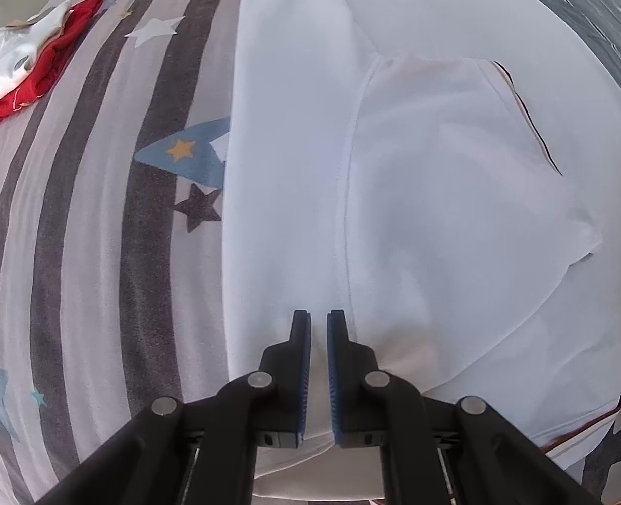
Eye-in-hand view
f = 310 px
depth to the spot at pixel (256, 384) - 8.0cm
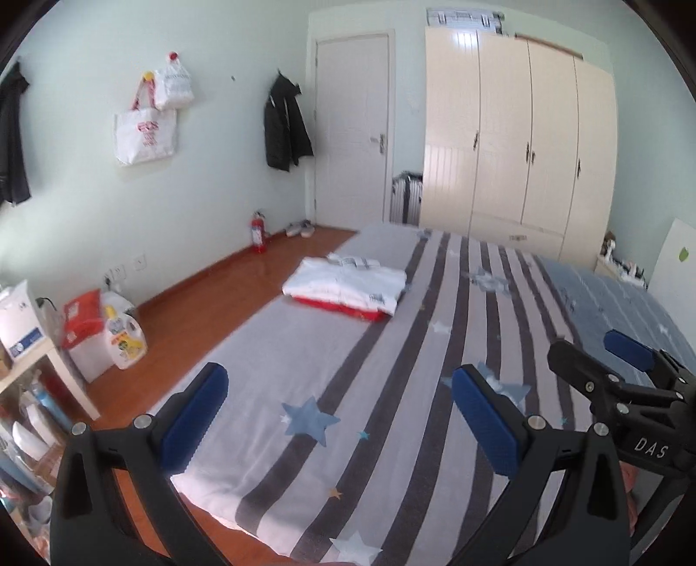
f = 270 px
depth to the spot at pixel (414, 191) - 213.0cm
